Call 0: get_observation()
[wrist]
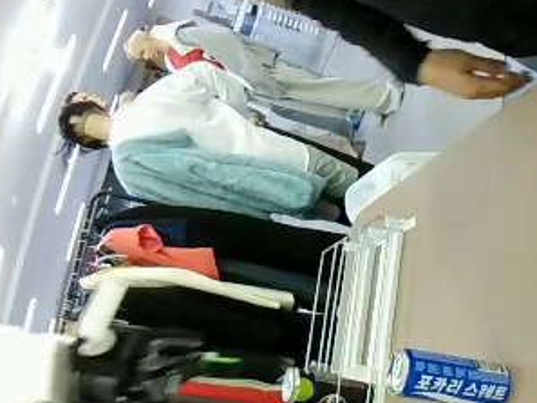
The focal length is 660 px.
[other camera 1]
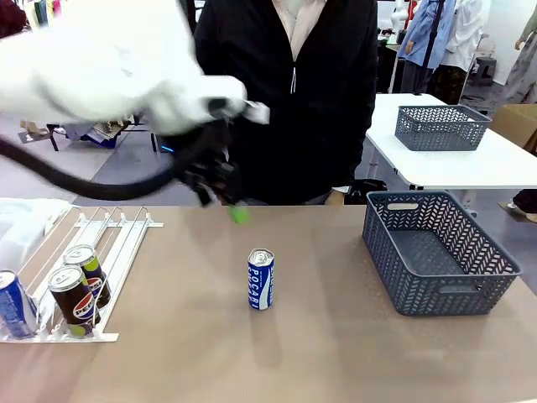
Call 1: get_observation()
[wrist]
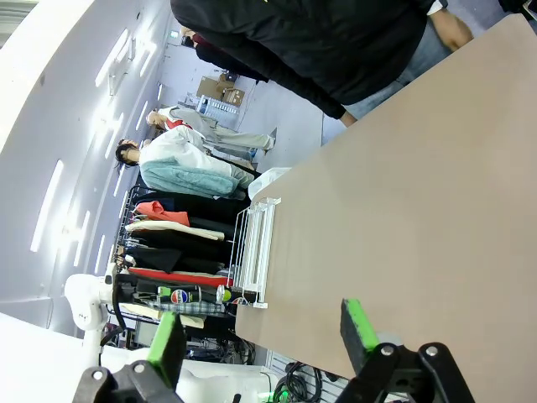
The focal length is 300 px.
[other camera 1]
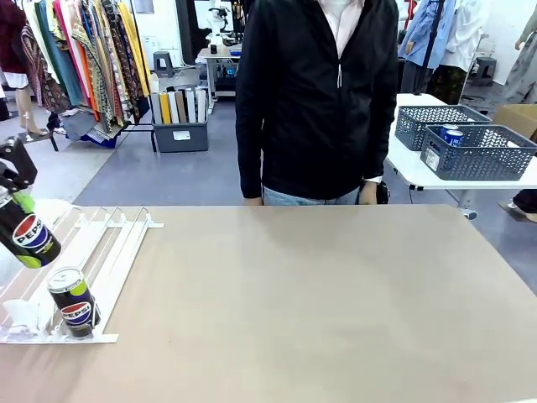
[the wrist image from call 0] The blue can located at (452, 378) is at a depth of sixty-eight centimetres.
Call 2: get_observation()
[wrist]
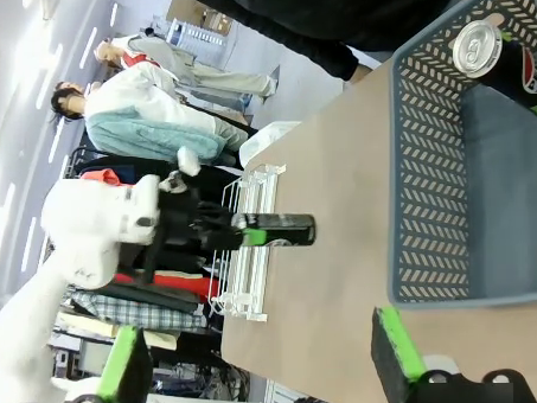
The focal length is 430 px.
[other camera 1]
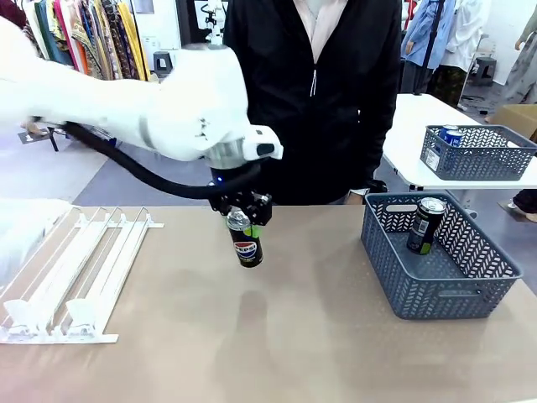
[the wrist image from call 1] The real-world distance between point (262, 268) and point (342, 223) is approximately forty-six centimetres.
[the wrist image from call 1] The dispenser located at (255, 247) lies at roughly one hundred twenty-one centimetres from the camera.
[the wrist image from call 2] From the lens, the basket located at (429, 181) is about forty-eight centimetres away.
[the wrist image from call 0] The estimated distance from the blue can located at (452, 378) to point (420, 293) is thirty-one centimetres.
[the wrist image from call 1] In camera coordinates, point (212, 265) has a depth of one hundred sixty-three centimetres.
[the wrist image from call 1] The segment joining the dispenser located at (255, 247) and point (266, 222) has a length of twelve centimetres.
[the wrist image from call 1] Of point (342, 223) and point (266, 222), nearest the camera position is point (342, 223).
